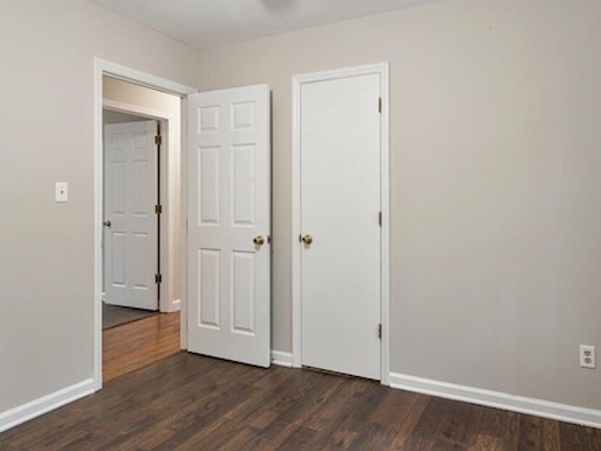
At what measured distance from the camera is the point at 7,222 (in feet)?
7.62

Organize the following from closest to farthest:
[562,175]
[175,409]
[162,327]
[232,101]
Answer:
[562,175], [175,409], [232,101], [162,327]

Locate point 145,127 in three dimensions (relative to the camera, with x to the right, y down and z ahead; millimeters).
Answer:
(-1681, -1081, 4626)

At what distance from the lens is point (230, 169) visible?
3122 mm

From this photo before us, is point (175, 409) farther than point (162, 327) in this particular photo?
No

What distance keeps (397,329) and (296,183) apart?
122cm

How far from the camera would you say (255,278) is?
10.1 ft

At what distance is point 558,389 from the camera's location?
217 cm

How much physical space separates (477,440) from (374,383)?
0.80m

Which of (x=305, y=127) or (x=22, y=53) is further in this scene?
(x=305, y=127)

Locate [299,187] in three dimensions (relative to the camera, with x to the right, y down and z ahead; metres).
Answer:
(0.00, -0.28, 2.96)

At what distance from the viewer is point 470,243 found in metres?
2.37

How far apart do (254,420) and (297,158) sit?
66.3 inches

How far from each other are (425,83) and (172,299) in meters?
3.48

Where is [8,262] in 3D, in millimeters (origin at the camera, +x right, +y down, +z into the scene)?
(-1537, 190, 2341)

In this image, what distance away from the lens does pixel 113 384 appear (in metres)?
2.85

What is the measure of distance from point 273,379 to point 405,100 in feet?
6.73

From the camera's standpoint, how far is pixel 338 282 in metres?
2.84

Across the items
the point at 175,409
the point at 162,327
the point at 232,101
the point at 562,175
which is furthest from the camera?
the point at 162,327

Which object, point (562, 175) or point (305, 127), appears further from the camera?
point (305, 127)

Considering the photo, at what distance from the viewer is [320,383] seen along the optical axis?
2.76 m

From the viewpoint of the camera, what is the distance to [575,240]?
210 centimetres

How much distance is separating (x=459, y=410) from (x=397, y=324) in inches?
23.5
